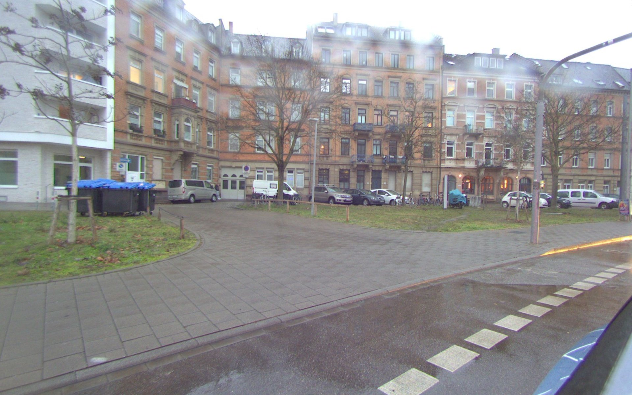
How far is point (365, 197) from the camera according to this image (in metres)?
25.7

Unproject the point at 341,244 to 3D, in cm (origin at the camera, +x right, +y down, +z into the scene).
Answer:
(76, 124, 827)

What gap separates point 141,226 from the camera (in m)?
11.0

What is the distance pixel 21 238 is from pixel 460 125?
138ft

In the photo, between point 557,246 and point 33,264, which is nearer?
point 33,264

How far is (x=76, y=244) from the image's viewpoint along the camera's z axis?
6.90 metres

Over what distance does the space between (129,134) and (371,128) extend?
24623mm

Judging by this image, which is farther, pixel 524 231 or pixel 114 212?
pixel 114 212

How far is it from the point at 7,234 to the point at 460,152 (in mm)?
41614

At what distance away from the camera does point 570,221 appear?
16933mm

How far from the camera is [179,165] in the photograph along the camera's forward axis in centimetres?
3153

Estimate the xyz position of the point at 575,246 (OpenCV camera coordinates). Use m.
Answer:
(8.05, 1.55, 9.97)

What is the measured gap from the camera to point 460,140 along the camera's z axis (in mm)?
40118

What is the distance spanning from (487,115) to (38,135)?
44.3m

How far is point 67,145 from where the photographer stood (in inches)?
902

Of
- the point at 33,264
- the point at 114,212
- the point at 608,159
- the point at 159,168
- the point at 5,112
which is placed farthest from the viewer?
the point at 608,159

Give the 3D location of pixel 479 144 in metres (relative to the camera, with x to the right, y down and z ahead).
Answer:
(20.80, -5.87, 40.45)

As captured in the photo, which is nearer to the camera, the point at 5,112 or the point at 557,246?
the point at 557,246

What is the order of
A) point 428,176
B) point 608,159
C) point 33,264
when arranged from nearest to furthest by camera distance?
1. point 33,264
2. point 428,176
3. point 608,159

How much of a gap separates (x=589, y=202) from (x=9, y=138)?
1757 inches

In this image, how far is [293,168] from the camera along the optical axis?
38.0 metres

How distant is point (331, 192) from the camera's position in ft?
83.4

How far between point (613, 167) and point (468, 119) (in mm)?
20779
